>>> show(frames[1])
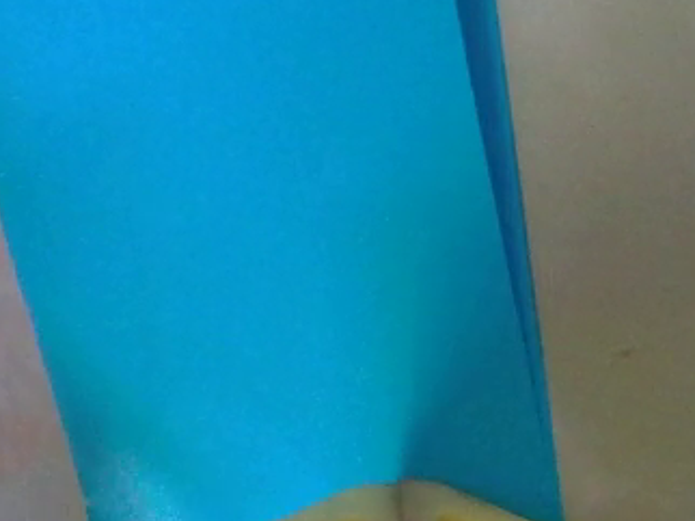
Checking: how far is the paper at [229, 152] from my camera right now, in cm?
10.1 cm
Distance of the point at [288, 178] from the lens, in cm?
9.5 cm
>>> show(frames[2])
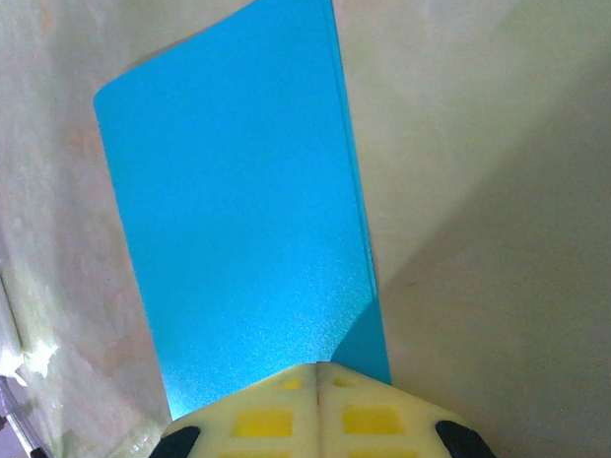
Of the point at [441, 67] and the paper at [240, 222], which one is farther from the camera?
the paper at [240, 222]
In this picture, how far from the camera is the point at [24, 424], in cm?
50.0 cm
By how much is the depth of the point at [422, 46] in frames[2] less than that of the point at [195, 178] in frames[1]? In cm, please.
4.6 cm
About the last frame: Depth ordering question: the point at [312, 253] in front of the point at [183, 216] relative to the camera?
yes
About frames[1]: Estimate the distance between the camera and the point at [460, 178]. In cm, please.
7.9 cm
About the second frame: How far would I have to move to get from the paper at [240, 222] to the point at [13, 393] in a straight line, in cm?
60.3 cm
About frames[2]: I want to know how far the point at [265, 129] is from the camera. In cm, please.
8.8 cm
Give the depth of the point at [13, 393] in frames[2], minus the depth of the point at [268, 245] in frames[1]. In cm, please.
41.4 cm
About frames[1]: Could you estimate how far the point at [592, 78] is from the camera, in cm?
6.7 cm
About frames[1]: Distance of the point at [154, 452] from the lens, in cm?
13.5 cm
